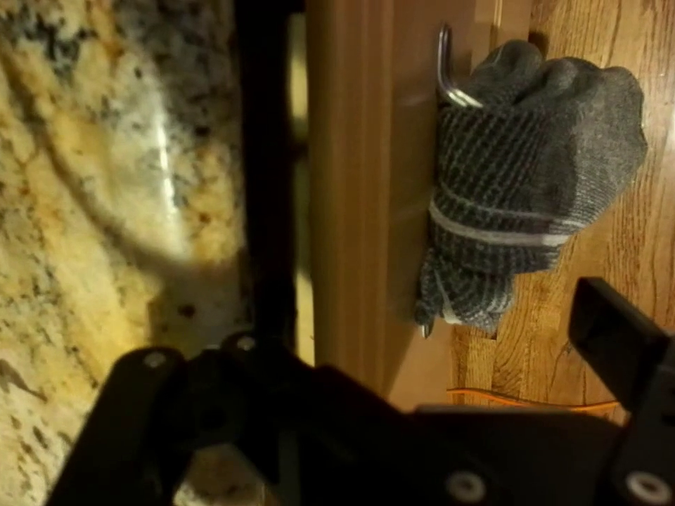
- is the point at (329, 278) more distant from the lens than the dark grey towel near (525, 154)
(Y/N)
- N
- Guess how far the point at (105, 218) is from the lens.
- Approximately 12.1 centimetres
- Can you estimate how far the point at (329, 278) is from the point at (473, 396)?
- Approximately 106.9 centimetres
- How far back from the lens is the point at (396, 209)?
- Approximately 17.1 centimetres
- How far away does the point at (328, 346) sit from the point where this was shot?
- Approximately 15.5 centimetres
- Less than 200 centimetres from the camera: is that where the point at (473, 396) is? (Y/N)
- Y
